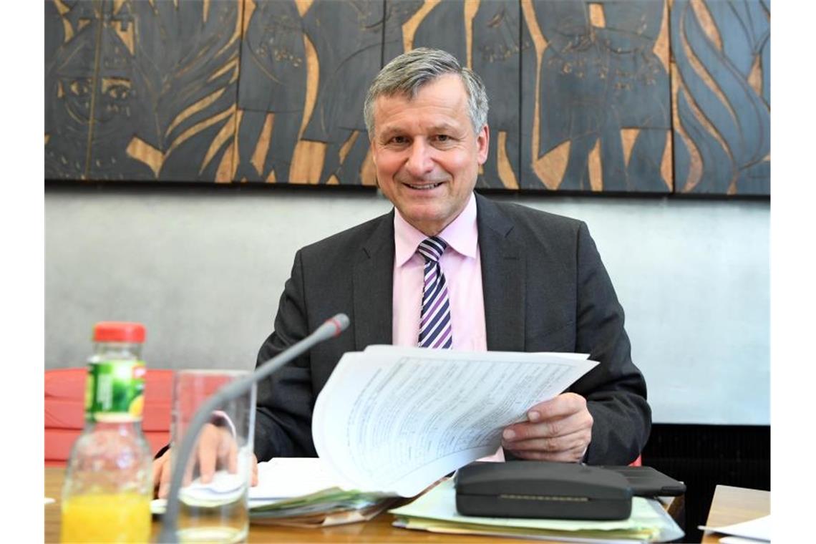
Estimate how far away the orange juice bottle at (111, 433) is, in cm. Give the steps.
Edge pixels: (113, 322), (104, 543)
Real size ≈ 19.9 cm
Apparent size = sqrt((113 - 104)^2 + (543 - 322)^2) = 221 px
Focal length ≈ 890 px
Depth = focal length * real size / apparent size = 890 * 19.9 / 221 = 80.1 cm
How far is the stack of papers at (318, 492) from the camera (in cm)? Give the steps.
Edge pixels: (248, 495), (395, 496)
Real size ≈ 16.6 cm
Apparent size = sqrt((395 - 248)^2 + (496 - 495)^2) = 147 px
Depth = focal length * real size / apparent size = 890 * 16.6 / 147 = 100.5 cm
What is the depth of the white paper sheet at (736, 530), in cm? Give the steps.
Edge pixels: (699, 528), (770, 515)
Real size ≈ 8.2 cm
Apparent size = sqrt((770 - 699)^2 + (528 - 515)^2) = 72 px
Depth = focal length * real size / apparent size = 890 * 8.2 / 72 = 101.4 cm
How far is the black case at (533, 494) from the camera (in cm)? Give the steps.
Edge pixels: (453, 486), (632, 492)
Real size ≈ 19.3 cm
Apparent size = sqrt((632 - 453)^2 + (492 - 486)^2) = 179 px
Depth = focal length * real size / apparent size = 890 * 19.3 / 179 = 96.0 cm
